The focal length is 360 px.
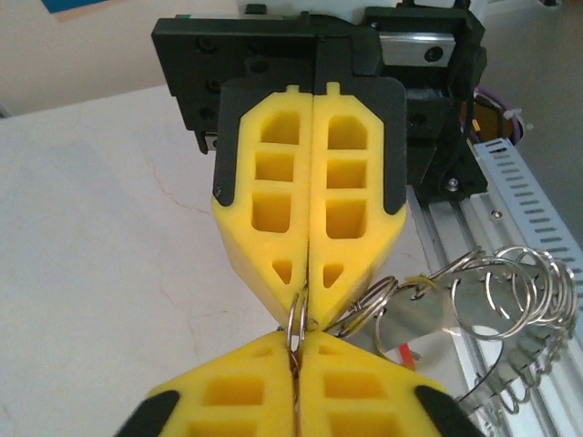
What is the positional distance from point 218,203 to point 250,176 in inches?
0.43

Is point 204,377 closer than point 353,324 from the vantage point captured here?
Yes

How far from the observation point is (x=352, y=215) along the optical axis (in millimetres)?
96

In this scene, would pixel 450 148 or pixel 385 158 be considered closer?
pixel 385 158

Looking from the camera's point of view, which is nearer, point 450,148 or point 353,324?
point 353,324

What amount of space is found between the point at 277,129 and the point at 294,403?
7.1cm

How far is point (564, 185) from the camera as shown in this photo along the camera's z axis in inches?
13.81

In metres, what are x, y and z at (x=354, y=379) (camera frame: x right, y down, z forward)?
(0.013, 0.032, 0.071)

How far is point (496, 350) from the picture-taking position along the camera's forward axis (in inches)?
10.84

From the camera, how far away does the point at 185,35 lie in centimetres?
10.7

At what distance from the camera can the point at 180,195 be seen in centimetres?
44.6

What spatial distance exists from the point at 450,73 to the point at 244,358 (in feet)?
0.37

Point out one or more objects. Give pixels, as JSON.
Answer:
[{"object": "keyring", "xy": [422, 319]}, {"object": "small silvery split ring", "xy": [297, 320]}]

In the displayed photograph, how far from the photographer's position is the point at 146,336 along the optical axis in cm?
33.7

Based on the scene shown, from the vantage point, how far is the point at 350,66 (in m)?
0.10

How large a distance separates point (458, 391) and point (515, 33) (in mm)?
519

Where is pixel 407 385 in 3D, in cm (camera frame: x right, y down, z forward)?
(2.1, 3.0, 6.4)

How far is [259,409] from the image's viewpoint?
0.06 m
